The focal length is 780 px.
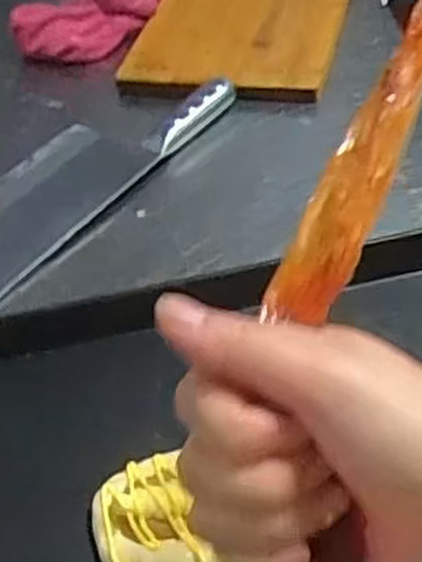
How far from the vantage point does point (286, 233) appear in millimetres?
600

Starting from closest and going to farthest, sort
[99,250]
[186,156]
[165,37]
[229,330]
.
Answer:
[229,330], [99,250], [186,156], [165,37]

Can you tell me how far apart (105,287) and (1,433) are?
0.125 m

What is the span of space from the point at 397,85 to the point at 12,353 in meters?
0.341

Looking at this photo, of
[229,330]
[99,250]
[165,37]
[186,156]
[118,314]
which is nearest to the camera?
[229,330]

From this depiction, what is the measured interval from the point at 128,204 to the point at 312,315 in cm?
39.4

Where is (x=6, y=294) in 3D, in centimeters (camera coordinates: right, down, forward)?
(-15.0, 1.1, 57.5)

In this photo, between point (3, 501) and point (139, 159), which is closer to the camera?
point (3, 501)

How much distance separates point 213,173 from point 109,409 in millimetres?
218

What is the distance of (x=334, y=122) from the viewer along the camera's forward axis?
0.695 m

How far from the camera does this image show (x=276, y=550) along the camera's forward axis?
0.823 ft

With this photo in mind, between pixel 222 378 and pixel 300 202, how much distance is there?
39.6 cm

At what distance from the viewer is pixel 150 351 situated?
53.1cm

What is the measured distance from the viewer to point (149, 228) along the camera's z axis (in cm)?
60.9

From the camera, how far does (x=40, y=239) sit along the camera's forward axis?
2.039ft

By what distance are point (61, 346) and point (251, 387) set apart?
30.7cm

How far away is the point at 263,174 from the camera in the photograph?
643 millimetres

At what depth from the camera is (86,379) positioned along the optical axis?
20.99 inches

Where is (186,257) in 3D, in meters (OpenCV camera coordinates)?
(-0.018, -0.017, 0.591)

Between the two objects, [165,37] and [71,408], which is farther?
[165,37]

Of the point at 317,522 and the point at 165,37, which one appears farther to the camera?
the point at 165,37

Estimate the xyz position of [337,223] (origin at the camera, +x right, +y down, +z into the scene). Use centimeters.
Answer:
(4.2, -1.9, 26.0)

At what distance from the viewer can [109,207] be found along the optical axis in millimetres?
628
